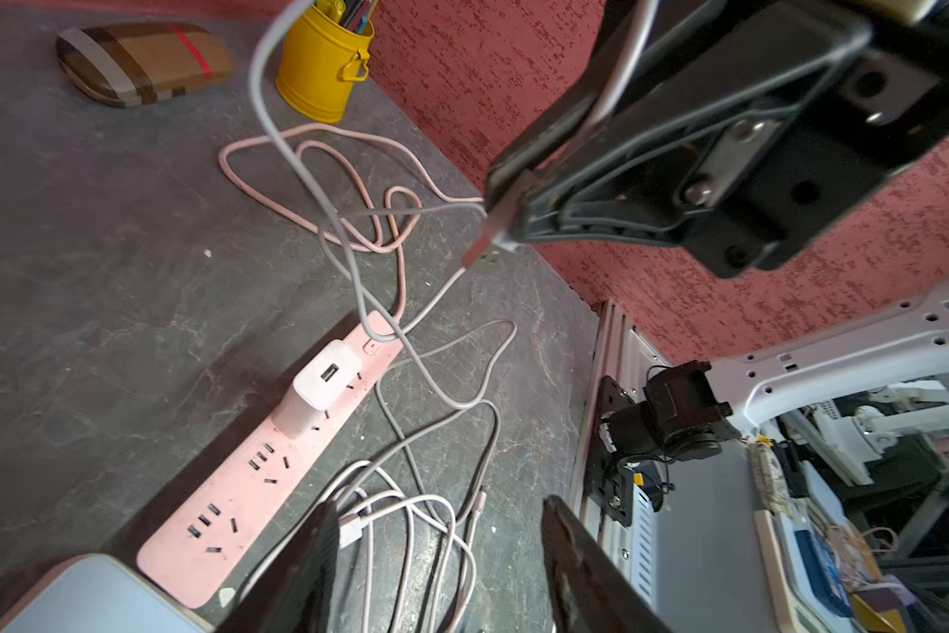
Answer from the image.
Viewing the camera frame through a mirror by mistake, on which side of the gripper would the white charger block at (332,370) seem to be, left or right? right
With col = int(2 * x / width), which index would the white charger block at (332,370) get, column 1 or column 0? column 0
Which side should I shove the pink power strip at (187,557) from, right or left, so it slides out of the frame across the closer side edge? right
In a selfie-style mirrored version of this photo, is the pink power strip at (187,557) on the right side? yes
